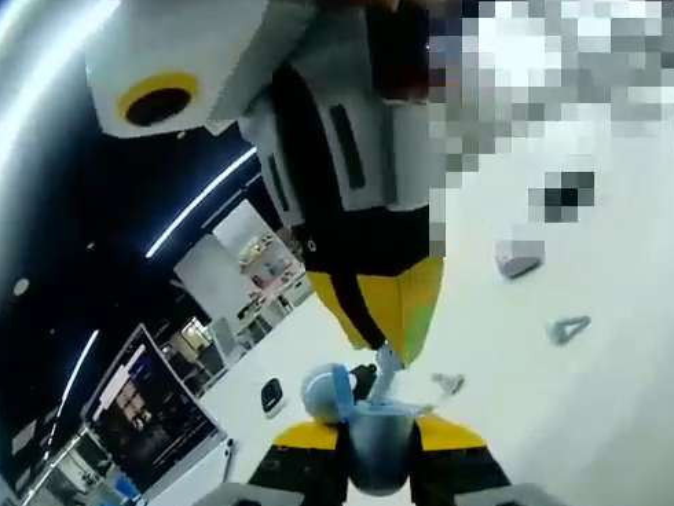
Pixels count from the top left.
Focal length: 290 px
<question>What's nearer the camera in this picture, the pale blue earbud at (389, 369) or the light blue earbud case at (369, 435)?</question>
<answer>The light blue earbud case</answer>
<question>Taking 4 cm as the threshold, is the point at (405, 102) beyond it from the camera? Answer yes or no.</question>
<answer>Yes</answer>
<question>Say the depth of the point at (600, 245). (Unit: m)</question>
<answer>0.182 m</answer>
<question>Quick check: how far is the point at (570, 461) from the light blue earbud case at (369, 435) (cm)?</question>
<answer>11.2 cm</answer>
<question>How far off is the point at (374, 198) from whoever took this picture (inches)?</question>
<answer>3.3 in</answer>
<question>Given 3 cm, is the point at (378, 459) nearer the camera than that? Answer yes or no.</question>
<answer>No</answer>
